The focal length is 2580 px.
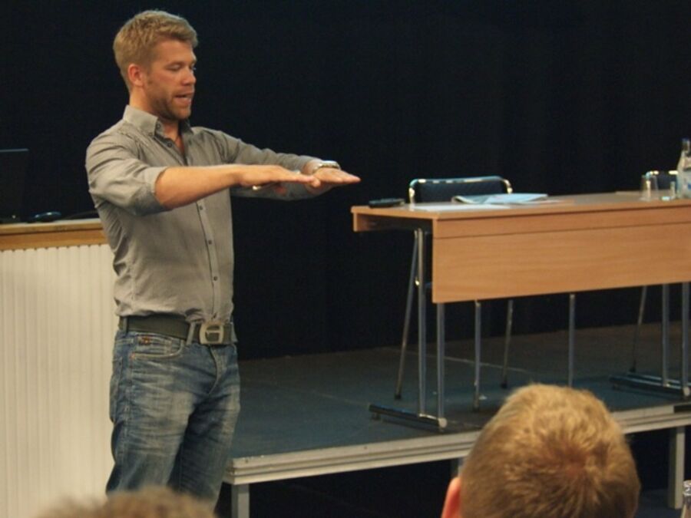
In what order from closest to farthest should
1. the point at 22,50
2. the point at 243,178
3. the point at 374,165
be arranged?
the point at 243,178, the point at 22,50, the point at 374,165

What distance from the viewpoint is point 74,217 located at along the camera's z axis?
779 cm

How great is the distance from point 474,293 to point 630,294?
630cm

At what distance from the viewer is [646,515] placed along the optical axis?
9.72 m

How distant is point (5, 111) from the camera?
10.8 meters

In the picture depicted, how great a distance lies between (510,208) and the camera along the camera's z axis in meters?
8.92

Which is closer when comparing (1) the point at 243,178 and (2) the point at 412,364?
(1) the point at 243,178

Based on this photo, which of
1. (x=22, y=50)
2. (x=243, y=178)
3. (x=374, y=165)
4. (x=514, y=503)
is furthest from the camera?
(x=374, y=165)

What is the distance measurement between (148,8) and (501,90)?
9.35ft

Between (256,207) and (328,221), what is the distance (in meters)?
0.58

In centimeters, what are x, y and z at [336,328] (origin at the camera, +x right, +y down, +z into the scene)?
(-4, 35, 1299)

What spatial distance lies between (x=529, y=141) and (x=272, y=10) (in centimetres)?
230

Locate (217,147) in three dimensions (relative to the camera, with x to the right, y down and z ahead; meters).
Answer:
(-0.33, -0.29, 6.70)

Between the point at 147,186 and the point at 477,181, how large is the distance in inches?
187

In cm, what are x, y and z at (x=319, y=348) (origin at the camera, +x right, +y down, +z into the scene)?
(-13, 44, 1287)

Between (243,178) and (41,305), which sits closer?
(243,178)

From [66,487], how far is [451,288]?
1.67 metres

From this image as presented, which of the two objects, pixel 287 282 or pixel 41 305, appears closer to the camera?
pixel 41 305

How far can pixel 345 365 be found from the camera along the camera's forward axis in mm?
12094

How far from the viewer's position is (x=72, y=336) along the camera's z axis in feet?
24.4

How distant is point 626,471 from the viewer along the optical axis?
2480 mm

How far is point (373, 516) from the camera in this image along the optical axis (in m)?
9.64

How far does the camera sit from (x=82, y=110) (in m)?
11.2
